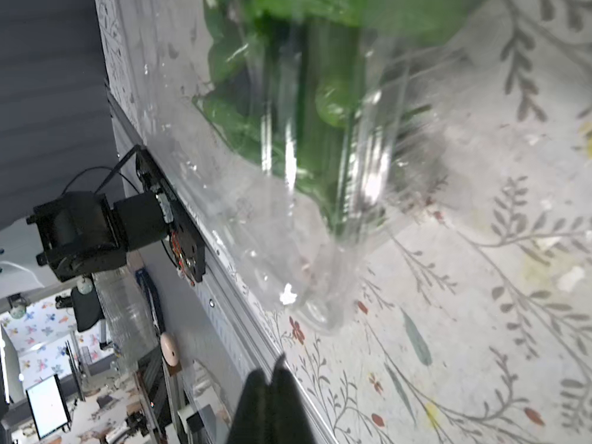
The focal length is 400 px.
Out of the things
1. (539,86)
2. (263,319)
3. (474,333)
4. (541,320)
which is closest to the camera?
(539,86)

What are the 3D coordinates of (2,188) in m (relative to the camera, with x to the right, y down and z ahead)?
(-0.514, -0.055, 0.662)

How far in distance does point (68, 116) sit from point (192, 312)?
1.250 feet

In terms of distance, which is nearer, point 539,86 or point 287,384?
point 287,384

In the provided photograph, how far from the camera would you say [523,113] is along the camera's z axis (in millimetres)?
120

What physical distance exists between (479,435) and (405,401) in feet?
0.145

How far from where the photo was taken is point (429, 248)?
17.1cm

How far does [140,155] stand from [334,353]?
0.401m

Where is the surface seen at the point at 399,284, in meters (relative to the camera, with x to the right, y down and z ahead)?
(0.048, 0.026, 0.194)

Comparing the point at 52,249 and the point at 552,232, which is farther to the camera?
the point at 52,249

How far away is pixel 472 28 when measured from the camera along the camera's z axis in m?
0.122

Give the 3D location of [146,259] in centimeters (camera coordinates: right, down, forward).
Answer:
(-30.6, 6.7, 80.6)

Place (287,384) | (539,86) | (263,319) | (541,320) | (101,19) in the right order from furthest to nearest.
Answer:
(101,19) → (263,319) → (541,320) → (539,86) → (287,384)

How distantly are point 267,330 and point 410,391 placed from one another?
170 millimetres

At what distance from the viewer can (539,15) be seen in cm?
10.6

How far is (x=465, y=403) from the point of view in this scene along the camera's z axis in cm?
18.7

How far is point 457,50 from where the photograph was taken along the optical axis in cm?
12.9

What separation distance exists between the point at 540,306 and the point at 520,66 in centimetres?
7.4

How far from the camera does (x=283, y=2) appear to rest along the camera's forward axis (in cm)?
12.1

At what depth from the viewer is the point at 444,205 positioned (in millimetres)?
157

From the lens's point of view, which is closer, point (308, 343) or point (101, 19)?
point (308, 343)

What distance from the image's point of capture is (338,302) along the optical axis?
224mm

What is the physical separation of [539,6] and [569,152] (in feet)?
0.126
